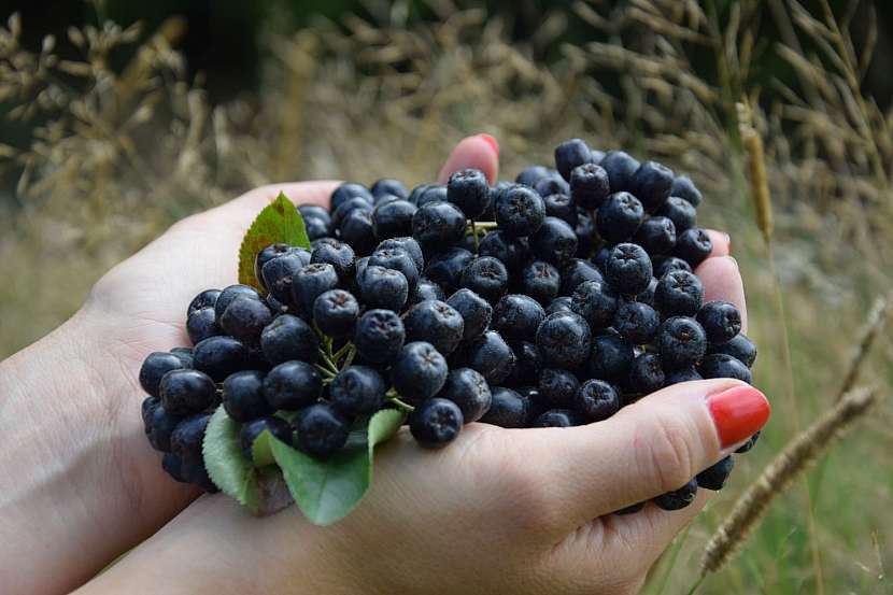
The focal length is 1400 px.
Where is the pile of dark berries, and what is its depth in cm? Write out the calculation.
Pixel: (458, 315)
Edges: (140, 371), (708, 251)
Size in pixels = sqrt((708 - 140)^2 + (371 - 251)^2) = 581 px
Physical size ≈ 16.5 cm
Depth = focal length * physical size / size in pixels = 1400 * 16.5 / 581 = 39.8 cm
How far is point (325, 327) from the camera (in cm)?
37.1
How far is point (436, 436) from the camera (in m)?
0.36
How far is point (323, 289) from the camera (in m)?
0.38
